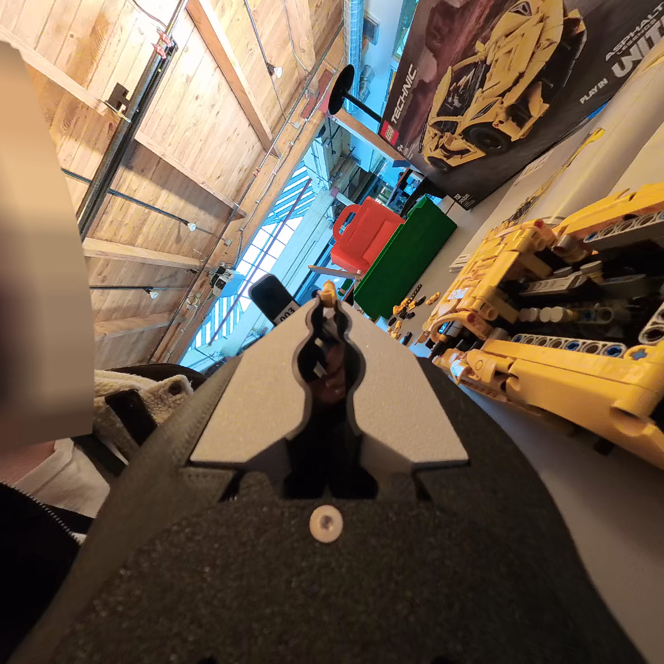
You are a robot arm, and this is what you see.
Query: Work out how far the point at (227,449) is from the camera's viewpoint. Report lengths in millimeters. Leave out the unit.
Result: 66
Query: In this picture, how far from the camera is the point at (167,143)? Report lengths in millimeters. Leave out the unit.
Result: 3166
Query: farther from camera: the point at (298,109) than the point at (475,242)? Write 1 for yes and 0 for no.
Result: 1
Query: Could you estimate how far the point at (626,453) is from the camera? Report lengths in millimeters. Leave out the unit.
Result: 113
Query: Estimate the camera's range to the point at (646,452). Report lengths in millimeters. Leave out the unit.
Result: 80
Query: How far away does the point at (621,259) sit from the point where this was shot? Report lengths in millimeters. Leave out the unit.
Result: 138
